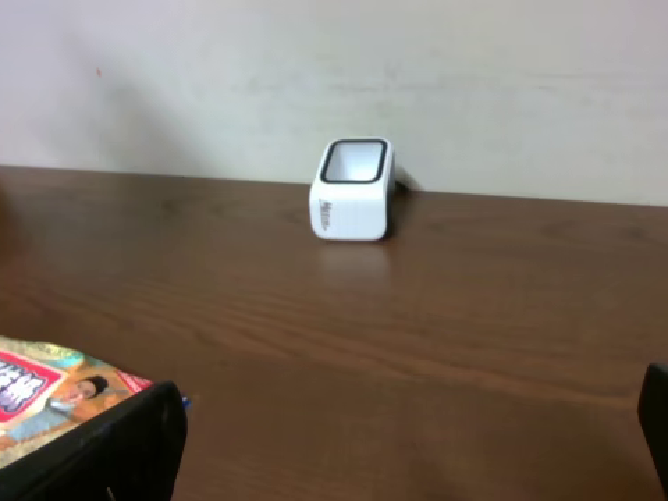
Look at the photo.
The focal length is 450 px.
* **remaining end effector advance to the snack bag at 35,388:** 155 millimeters
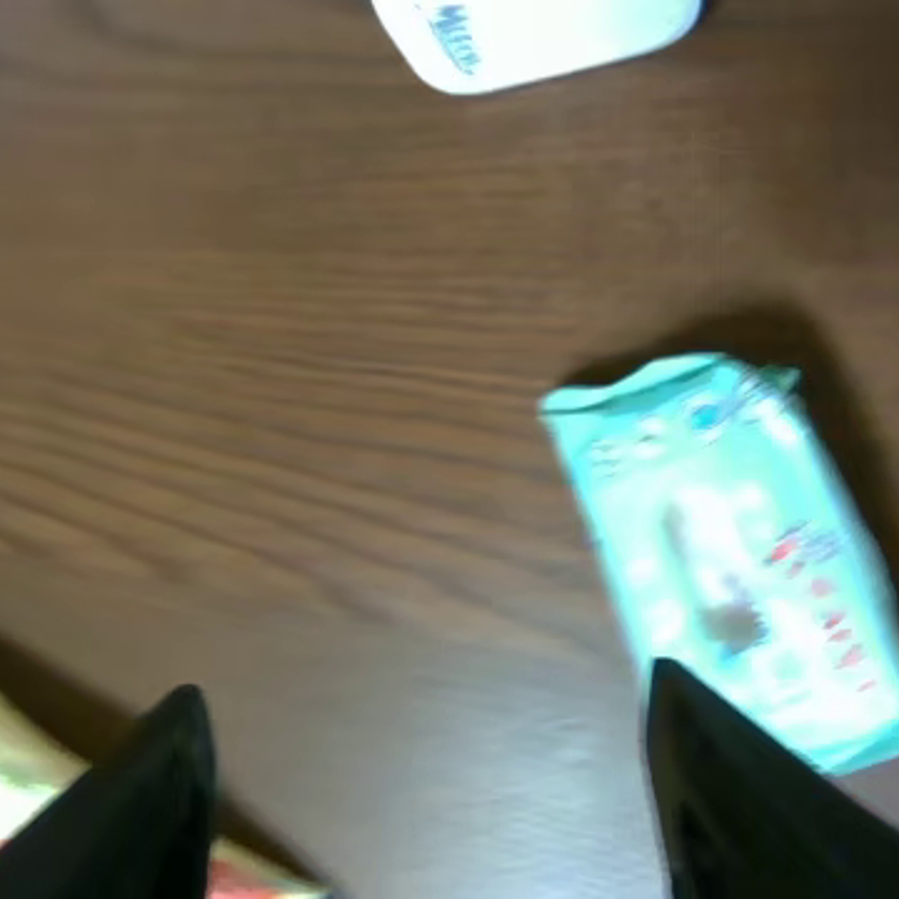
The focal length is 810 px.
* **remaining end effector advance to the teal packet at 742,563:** 106 millimeters
